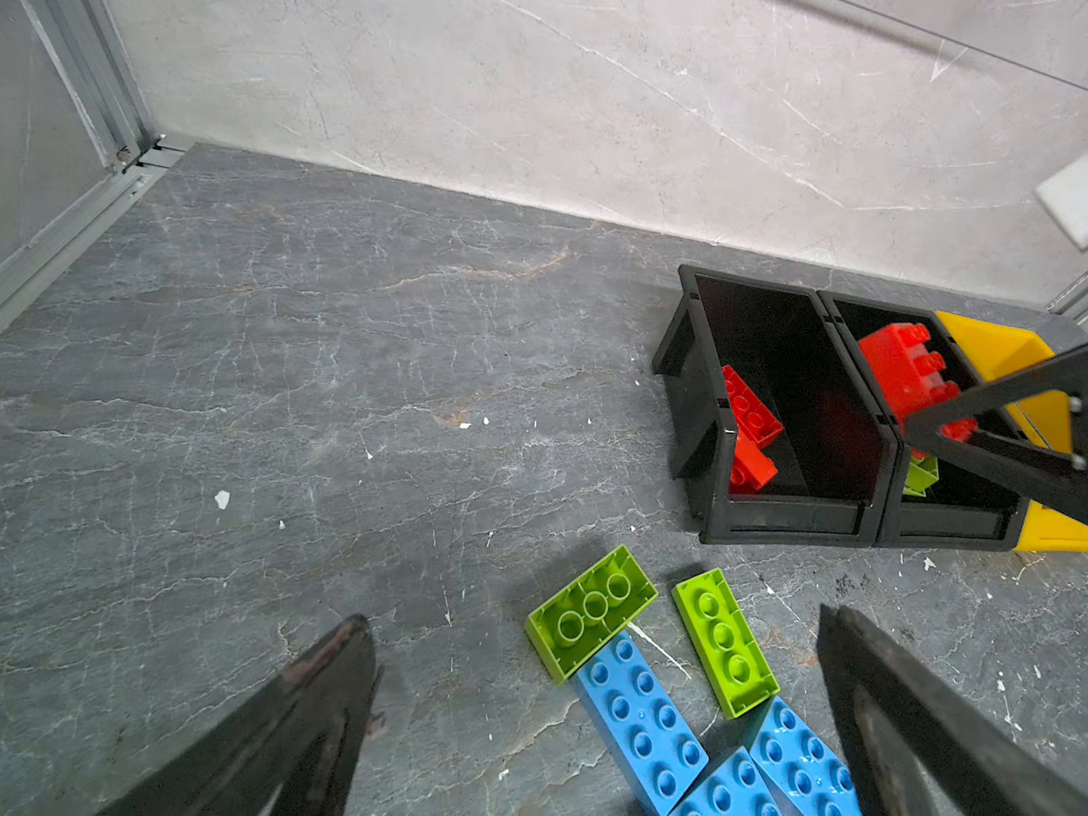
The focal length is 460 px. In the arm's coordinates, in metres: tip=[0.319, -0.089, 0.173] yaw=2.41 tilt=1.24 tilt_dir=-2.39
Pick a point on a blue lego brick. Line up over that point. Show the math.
Blue lego brick: pixel (655, 749)
Spot straight below the gripper: (518, 765)
Error right in the image ≈ 0.060 m
Error up in the image ≈ 0.004 m
Image right, in the arm's axes = (cos(yaw), sin(yaw)) = (cos(2.41), sin(2.41)) = (-0.744, 0.668)
Image up, in the arm's axes = (-sin(yaw), cos(yaw)) = (-0.668, -0.744)
Move = error right · image right + error up · image up = 0.060 · (-0.744, 0.668) + 0.004 · (-0.668, -0.744) = (-0.047, 0.037) m
Target = tip + move = (0.319, -0.089) + (-0.047, 0.037) = (0.272, -0.052) m
Distance to move = √((-0.047)² + 0.037²) = 0.060 m
Lined up before moving (within 0.02 m)? 0.060 ≥ 0.02, so no
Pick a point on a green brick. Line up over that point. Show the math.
Green brick: pixel (597, 604)
Spot straight below the gripper: (518, 765)
Error right in the image ≈ 0.032 m
Error up in the image ≈ 0.061 m
Image right, in the arm's axes = (cos(yaw), sin(yaw)) = (cos(2.41), sin(2.41)) = (-0.744, 0.668)
Image up, in the arm's axes = (-sin(yaw), cos(yaw)) = (-0.668, -0.744)
Move = error right · image right + error up · image up = 0.032 · (-0.744, 0.668) + 0.061 · (-0.668, -0.744) = (-0.065, -0.024) m
Target = tip + move = (0.319, -0.089) + (-0.065, -0.024) = (0.254, -0.113) m
Distance to move = √((-0.065)² + (-0.024)²) = 0.069 m
Lined up before moving (within 0.02 m)? 0.069 ≥ 0.02, so no
